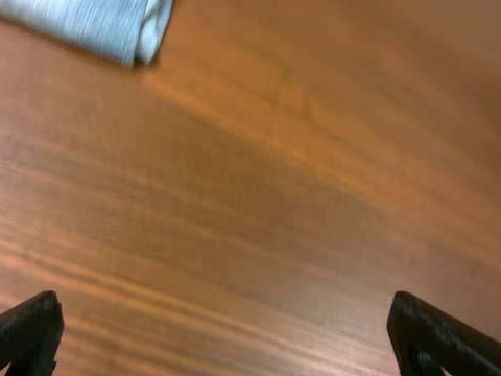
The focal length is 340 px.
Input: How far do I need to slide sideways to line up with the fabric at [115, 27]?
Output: Best guess: 3.0 inches left.
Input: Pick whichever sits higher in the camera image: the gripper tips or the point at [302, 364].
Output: In the camera image, the gripper tips appear higher than the point at [302, 364].
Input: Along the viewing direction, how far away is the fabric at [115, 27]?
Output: That's 9.0 inches.
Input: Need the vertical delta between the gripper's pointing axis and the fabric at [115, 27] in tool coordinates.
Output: Around 2.8 inches up, I think.
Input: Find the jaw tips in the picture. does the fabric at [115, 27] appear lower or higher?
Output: In the picture, the fabric at [115, 27] appears higher than the jaw tips.
